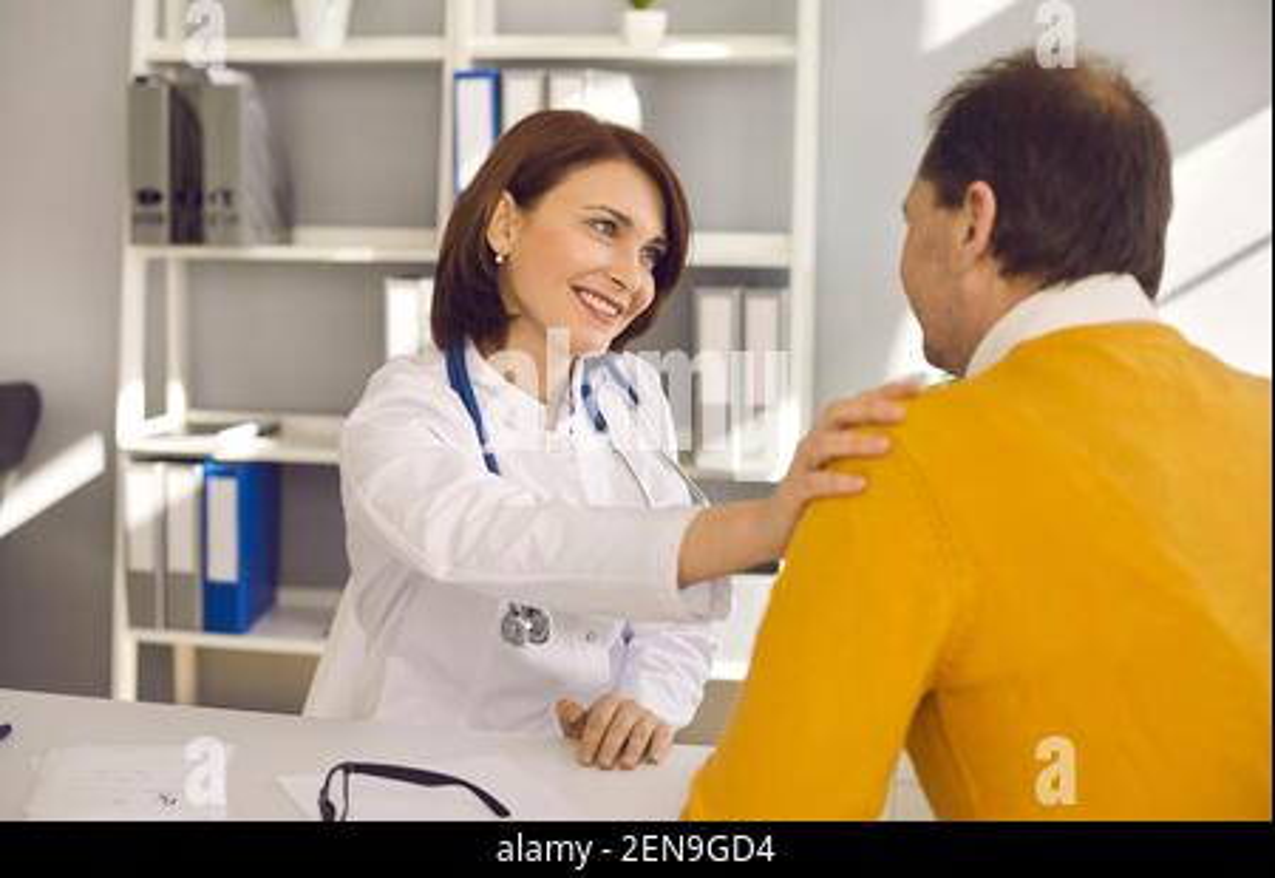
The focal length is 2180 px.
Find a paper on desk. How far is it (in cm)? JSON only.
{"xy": [437, 800], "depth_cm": 199.1}
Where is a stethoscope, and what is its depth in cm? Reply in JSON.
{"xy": [460, 380], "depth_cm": 241.7}
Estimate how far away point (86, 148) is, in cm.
414.5
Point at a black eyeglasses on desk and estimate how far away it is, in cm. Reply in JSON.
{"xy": [398, 777], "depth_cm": 203.3}
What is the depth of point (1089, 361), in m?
1.763
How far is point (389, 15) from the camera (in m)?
3.980
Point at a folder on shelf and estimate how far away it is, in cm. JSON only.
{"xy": [715, 375], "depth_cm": 373.2}
